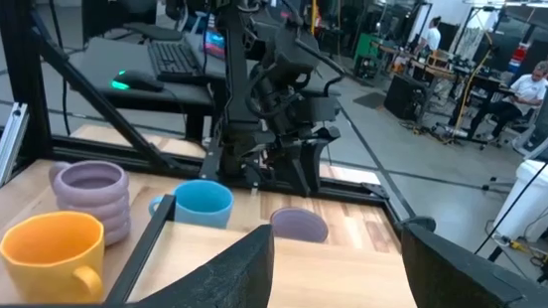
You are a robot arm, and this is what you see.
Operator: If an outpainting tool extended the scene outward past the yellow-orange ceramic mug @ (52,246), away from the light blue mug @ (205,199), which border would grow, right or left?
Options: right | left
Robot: left
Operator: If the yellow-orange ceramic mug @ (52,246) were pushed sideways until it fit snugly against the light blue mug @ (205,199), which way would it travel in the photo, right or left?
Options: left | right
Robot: right
